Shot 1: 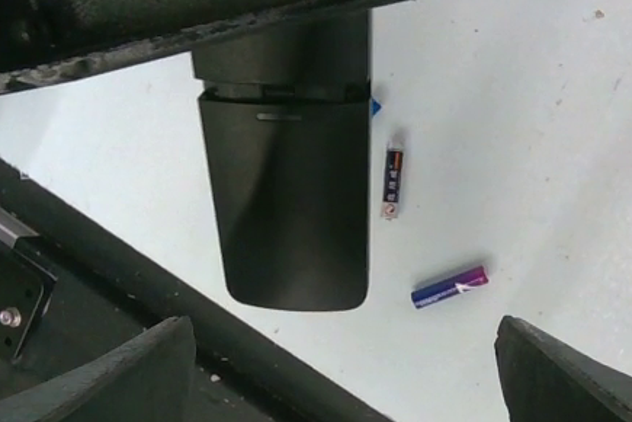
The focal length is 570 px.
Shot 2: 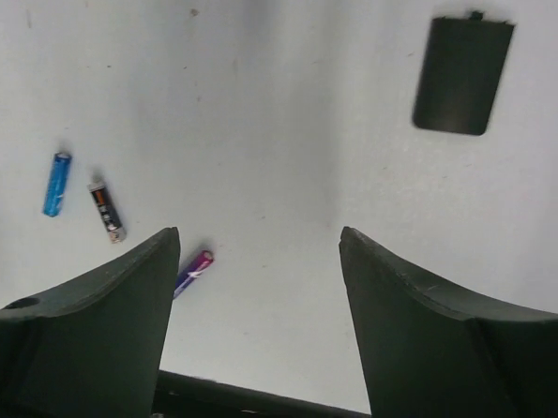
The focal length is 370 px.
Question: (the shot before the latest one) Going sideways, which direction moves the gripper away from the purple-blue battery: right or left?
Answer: left

